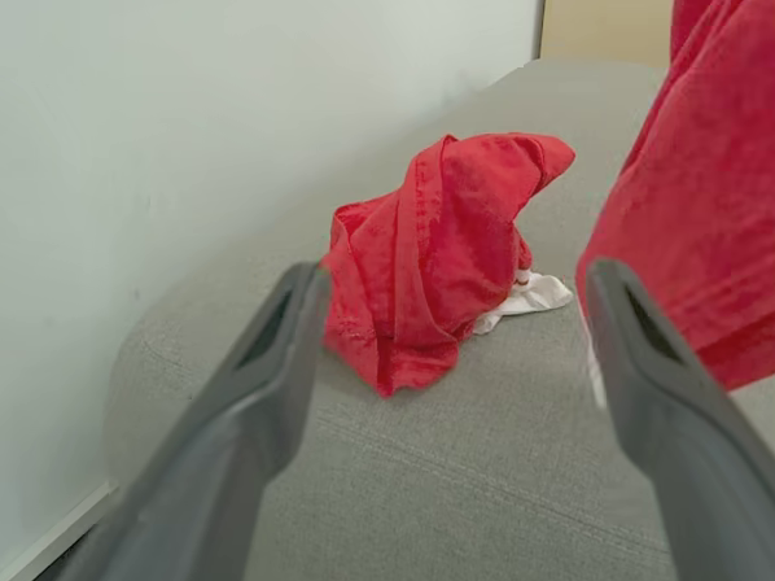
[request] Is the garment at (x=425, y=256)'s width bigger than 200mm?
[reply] No
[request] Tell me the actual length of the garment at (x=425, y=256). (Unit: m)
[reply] About 0.186m.
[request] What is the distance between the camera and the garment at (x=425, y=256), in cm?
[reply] It's 41.1cm away.
